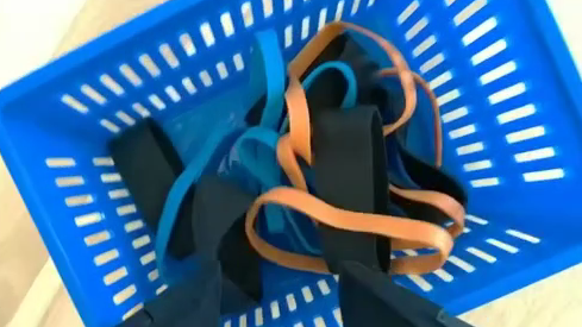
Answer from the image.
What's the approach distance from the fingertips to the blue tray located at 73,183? approx. 0.029 metres
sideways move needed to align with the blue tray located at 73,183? left by 0.068 metres
